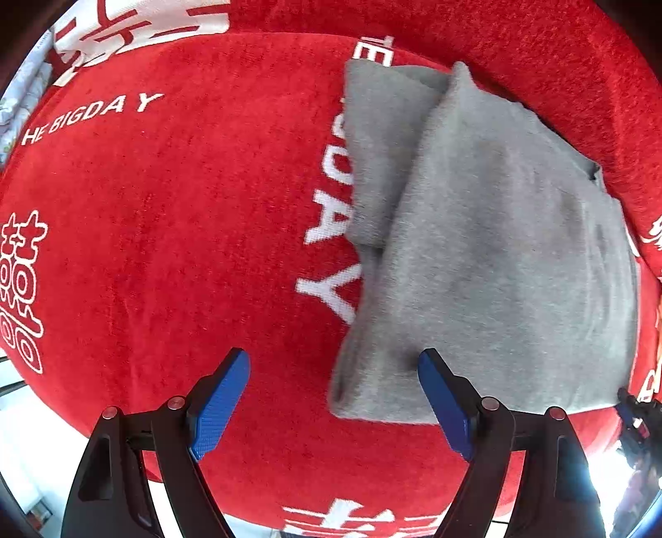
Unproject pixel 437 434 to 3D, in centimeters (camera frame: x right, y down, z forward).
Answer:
(6.9, 10.0, 13.4)

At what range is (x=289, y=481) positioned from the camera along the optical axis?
13.5 centimetres

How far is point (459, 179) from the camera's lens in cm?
13.1

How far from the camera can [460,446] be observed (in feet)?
0.204

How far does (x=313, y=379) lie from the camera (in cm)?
13.9

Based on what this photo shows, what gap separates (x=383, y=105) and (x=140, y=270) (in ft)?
0.668

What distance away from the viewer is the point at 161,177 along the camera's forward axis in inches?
5.87

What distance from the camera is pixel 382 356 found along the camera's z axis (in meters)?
0.120

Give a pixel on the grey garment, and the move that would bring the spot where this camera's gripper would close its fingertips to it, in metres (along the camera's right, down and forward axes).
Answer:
(497, 248), offset (0.097, -0.054, -0.005)

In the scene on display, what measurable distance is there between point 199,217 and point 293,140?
0.082m

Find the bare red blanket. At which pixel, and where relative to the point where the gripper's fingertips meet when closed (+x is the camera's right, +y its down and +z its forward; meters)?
(166, 248), offset (-0.113, -0.057, 0.015)

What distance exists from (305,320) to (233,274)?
2.00 inches

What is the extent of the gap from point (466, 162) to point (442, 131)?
0.027m

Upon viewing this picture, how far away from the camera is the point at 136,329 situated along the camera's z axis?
14.0 cm

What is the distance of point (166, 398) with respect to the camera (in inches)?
5.47

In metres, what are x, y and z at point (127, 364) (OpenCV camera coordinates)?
(-0.156, 0.063, 0.139)
